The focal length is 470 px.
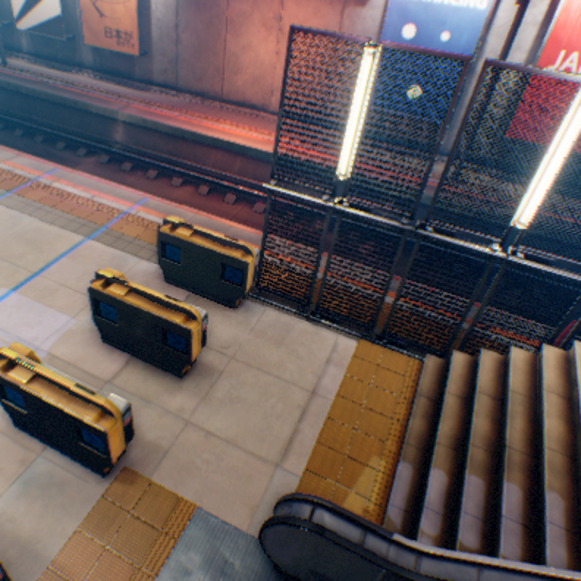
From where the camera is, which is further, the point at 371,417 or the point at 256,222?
the point at 256,222

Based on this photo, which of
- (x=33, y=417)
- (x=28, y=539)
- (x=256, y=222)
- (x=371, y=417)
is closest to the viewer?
(x=28, y=539)

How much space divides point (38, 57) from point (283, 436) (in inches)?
822

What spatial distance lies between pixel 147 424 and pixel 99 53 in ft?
57.5

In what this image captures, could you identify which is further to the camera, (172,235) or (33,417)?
(172,235)

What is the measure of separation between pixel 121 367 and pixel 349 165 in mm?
4967

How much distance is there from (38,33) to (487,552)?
73.2ft

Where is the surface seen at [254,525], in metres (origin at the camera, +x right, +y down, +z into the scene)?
(-0.50, 3.04, 6.06)

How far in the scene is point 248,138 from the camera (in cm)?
1588

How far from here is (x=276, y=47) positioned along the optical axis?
1604cm

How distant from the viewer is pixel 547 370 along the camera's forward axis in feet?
24.1

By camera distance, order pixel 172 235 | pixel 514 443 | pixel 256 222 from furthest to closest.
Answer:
pixel 256 222 > pixel 172 235 > pixel 514 443

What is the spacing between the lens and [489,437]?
6.83 m

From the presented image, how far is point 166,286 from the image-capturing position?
9.35 m

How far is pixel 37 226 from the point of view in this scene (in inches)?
405

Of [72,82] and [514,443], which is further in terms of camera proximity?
[72,82]

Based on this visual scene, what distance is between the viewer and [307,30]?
6598mm

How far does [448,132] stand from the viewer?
51.8 ft

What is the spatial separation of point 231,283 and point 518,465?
523 cm

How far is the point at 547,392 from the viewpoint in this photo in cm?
701

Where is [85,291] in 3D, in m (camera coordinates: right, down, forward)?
(-4.09, 0.02, 8.88)

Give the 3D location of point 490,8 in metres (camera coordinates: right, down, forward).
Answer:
(5.16, -7.44, 13.10)

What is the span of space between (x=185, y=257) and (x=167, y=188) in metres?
7.03
